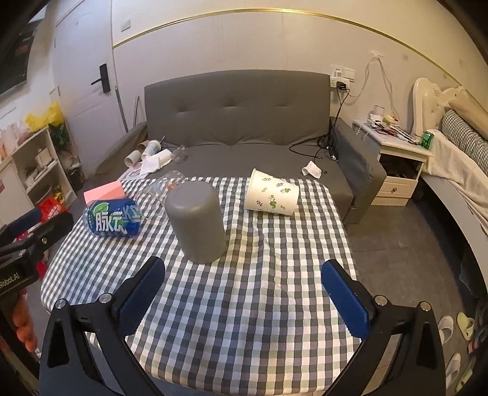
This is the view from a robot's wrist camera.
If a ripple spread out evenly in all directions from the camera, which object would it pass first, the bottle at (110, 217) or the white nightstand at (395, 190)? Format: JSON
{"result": "the bottle"}
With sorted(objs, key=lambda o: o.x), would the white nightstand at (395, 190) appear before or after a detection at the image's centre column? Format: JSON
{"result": "after"}
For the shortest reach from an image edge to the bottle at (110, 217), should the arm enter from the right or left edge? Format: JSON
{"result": "left"}
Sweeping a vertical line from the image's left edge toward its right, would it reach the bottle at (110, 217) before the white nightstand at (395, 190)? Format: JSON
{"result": "yes"}
